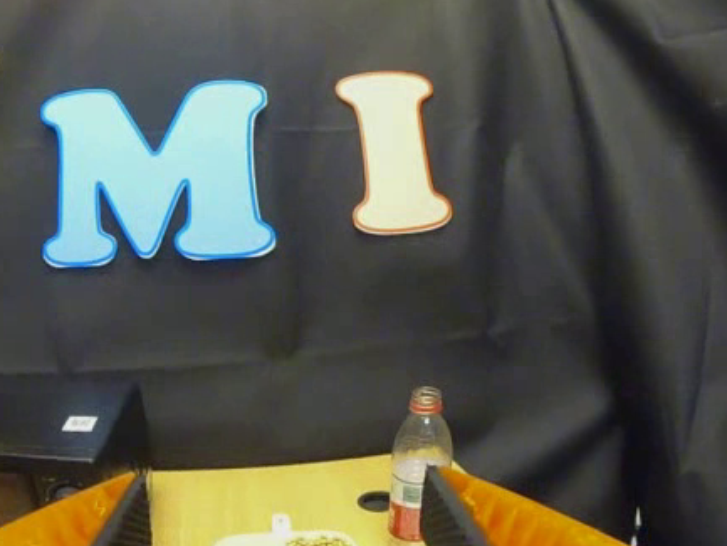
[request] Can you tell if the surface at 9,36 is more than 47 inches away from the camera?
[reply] Nope
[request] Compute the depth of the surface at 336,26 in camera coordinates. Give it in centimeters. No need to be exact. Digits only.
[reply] 81
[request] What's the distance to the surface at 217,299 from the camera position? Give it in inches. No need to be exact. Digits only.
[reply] 29
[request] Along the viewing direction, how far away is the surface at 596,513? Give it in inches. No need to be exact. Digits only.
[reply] 33
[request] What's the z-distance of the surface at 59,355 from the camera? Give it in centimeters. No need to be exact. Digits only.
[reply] 68
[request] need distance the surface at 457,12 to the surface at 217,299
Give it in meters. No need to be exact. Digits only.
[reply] 0.71
